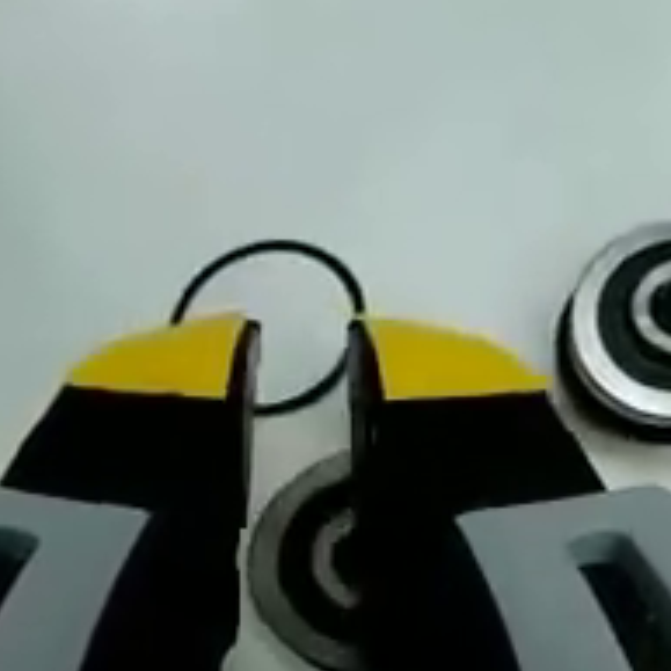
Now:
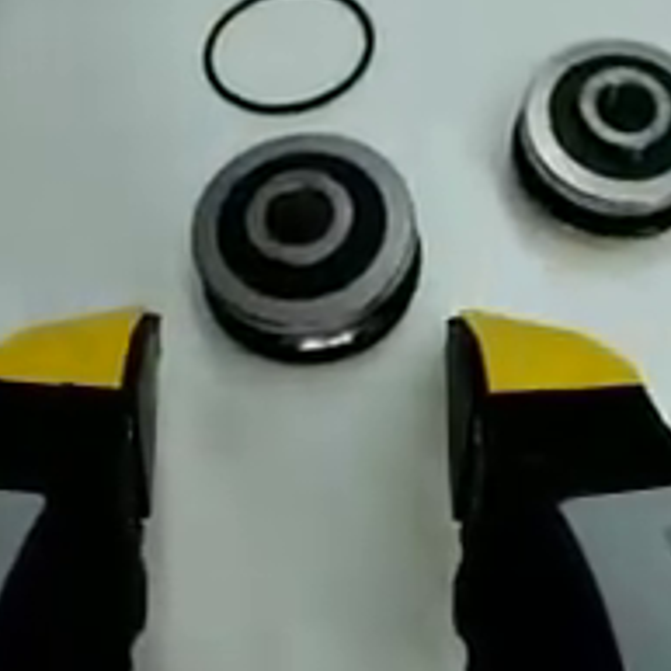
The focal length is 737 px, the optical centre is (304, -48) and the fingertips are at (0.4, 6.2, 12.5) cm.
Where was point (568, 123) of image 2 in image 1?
[621, 334]
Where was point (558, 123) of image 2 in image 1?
[608, 334]
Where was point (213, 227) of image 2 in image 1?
[273, 555]
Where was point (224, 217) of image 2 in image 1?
[282, 545]
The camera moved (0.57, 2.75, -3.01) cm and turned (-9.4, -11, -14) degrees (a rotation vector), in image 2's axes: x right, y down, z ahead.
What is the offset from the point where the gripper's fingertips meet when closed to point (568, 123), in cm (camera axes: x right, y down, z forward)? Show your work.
Match in image 1: (621, 334)
Lens distortion: too large to triangulate
Depth: about 13.8 cm
Right of the camera: about 5.3 cm
Down from the camera: about 3.4 cm
From the fingertips = (right, down, depth) - fingertips = (5.3, 3.4, 13.8) - (0.4, 6.2, 12.5) = (4.9, -2.8, 1.3) cm
Between the fingers? no
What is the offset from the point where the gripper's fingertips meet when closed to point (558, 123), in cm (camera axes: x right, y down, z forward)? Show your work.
Match in image 1: (608, 334)
Lens distortion: too large to triangulate
Depth: about 13.8 cm
Right of the camera: about 5.1 cm
Down from the camera: about 3.4 cm
From the fingertips = (right, down, depth) - fingertips = (5.1, 3.4, 13.8) - (0.4, 6.2, 12.5) = (4.7, -2.8, 1.3) cm
Between the fingers? no
